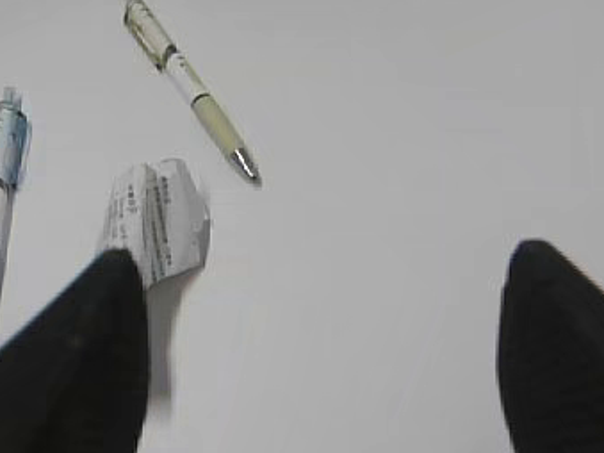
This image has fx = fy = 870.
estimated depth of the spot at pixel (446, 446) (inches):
13.4
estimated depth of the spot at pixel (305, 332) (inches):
14.5
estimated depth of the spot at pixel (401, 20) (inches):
18.0
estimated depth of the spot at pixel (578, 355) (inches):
3.6
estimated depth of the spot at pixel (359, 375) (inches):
14.1
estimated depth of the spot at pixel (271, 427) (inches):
13.7
